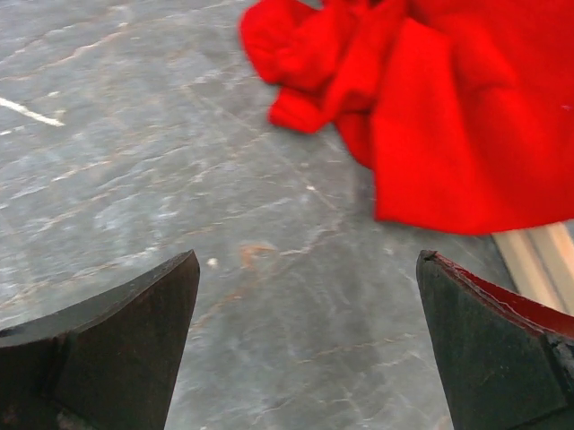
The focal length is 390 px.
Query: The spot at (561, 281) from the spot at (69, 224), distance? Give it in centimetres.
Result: 25.7
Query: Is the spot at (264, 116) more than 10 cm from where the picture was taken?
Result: Yep.
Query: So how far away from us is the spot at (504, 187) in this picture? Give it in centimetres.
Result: 20.2
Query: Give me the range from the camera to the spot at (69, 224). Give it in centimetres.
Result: 20.8
